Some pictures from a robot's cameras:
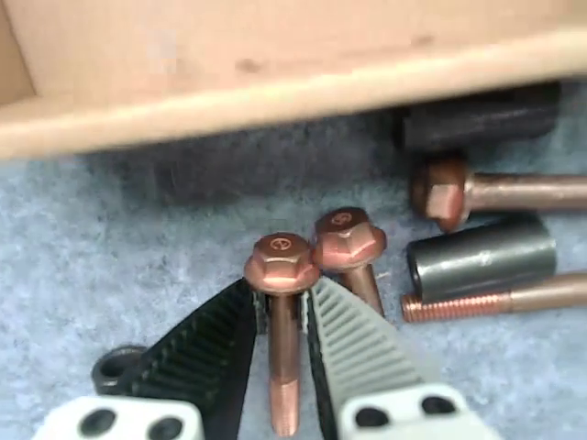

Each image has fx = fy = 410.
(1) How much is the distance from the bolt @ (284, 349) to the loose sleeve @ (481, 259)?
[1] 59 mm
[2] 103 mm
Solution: 1
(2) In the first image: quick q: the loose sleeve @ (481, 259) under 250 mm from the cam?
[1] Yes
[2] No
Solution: 1
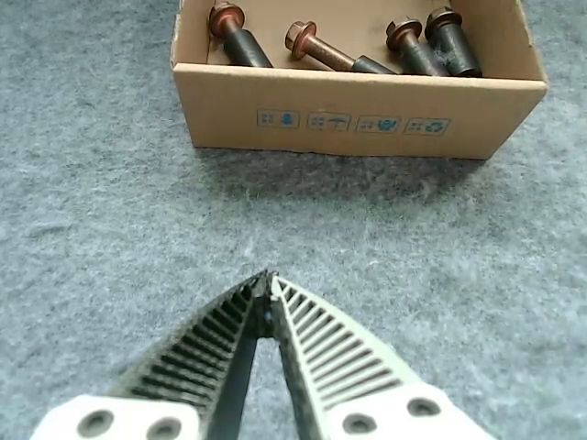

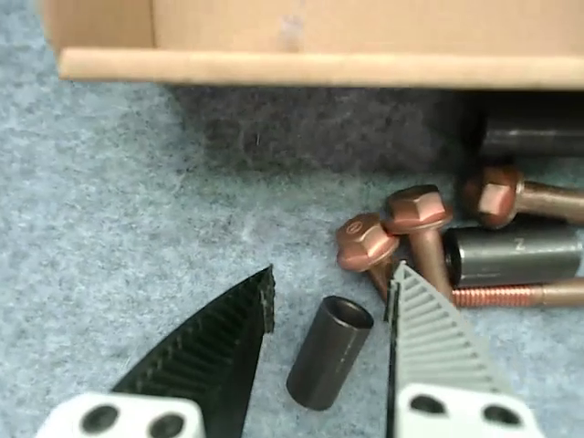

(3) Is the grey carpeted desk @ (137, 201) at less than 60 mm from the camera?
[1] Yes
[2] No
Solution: 2
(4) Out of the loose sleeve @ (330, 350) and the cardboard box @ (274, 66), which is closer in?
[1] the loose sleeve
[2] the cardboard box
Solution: 2
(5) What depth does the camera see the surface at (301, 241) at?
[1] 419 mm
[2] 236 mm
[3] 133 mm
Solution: 3
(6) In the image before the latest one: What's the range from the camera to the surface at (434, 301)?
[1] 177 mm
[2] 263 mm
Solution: 1
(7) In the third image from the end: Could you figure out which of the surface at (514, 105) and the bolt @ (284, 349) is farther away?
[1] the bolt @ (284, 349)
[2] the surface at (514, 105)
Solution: 1
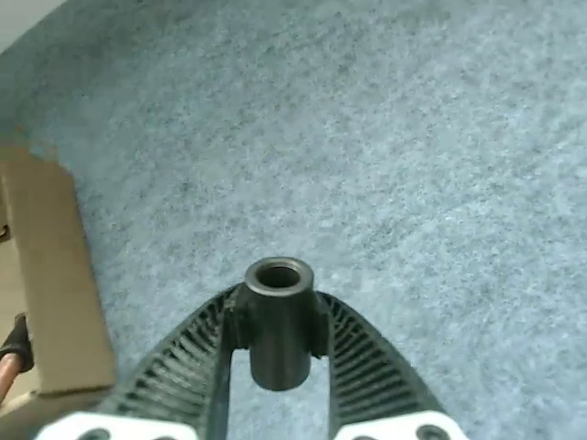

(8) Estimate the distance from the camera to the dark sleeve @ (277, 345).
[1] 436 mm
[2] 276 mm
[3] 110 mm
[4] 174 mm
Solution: 3
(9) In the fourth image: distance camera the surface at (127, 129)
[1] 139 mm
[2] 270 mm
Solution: 2
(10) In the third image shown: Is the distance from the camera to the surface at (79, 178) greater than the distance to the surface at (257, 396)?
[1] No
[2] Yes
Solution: 1
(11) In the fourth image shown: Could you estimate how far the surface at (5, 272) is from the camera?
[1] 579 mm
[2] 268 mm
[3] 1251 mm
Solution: 2
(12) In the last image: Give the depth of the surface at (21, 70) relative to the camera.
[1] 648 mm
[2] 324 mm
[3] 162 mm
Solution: 2
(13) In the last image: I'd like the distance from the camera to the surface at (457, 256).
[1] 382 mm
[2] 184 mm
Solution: 2
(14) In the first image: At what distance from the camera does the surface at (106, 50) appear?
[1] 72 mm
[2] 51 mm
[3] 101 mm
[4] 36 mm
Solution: 3
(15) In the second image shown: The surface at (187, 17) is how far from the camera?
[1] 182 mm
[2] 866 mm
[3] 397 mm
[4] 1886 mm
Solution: 1
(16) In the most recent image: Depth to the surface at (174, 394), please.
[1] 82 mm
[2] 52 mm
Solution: 1
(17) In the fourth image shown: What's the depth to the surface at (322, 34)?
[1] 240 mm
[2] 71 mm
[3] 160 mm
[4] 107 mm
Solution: 1
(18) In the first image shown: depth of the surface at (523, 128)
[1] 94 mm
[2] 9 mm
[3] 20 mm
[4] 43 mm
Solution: 1
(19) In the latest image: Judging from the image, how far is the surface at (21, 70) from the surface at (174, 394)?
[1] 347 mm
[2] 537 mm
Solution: 1
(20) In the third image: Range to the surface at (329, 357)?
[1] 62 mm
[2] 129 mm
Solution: 2
